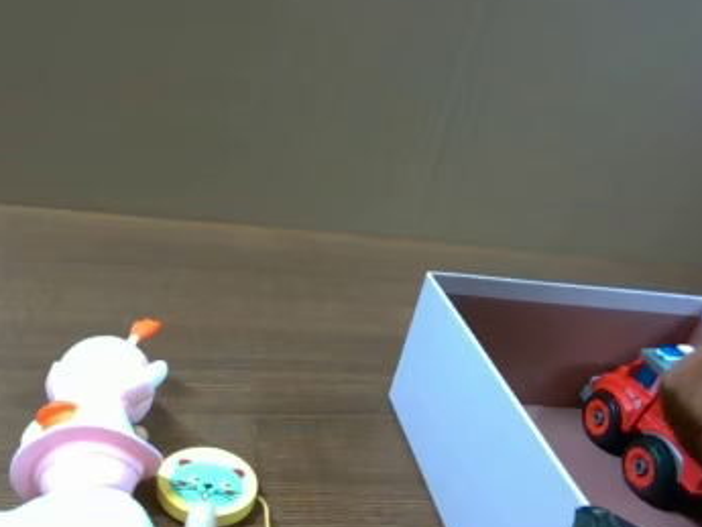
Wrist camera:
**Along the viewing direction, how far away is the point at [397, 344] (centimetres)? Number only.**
48.9

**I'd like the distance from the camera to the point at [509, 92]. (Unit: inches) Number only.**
25.0

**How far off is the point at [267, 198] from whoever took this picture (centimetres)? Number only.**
62.7

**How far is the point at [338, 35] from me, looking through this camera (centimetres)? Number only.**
57.4

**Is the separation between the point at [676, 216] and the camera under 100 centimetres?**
yes

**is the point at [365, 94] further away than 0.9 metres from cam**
no

